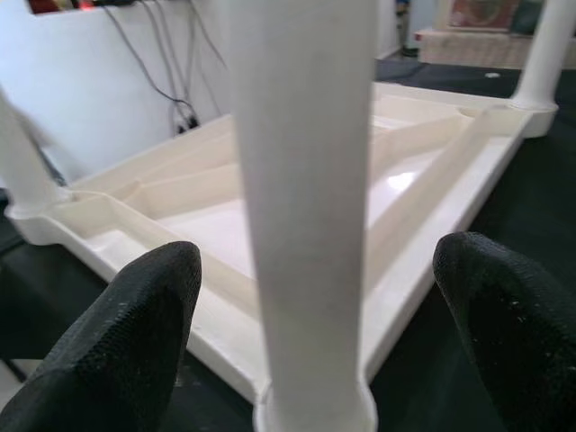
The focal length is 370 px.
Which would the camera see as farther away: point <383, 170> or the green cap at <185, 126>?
No green cap in view

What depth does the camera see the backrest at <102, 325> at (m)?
No backrest in this image

